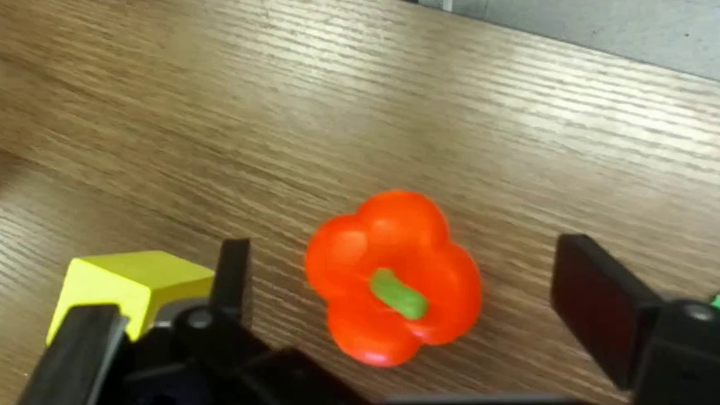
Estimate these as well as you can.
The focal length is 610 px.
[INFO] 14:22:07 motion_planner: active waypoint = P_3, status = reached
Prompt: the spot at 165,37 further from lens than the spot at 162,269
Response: yes

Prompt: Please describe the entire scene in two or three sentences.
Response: A glossy red-orange toy bell pepper with a green stem lies on a brown wood-grain surface between the two black jaws of a gripper. A yellow block is visible at the lower left, partly hidden by the left jaw. A small piece of something green appears at the right edge, and a grey area is visible at the top right.

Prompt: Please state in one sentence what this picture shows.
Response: The picture shows a black gripper positioned around a red-orange toy pepper, with a yellow block nearby.

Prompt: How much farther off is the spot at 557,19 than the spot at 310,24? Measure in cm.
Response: 64.7

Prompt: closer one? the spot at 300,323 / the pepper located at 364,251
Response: pepper located at 364,251

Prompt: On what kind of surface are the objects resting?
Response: A brown wood-grain surface

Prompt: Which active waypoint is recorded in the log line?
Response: P_3

